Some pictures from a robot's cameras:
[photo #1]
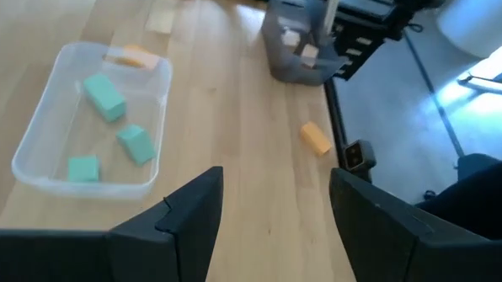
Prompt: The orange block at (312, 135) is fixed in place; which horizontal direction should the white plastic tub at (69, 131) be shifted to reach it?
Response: right

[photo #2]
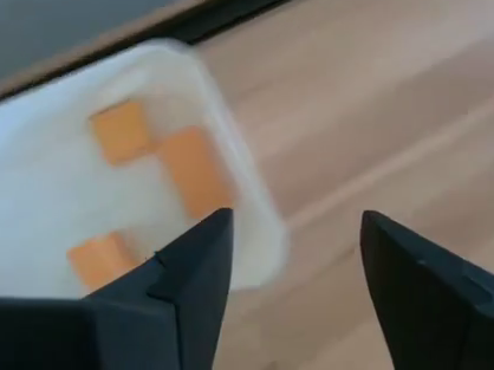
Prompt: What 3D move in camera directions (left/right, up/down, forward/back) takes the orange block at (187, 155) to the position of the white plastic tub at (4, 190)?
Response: 11.0 cm to the left; 2.2 cm down; 2.1 cm back

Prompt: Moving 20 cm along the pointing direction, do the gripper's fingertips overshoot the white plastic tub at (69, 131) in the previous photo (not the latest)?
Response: no

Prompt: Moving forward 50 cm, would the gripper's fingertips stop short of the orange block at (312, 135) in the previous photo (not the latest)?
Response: no

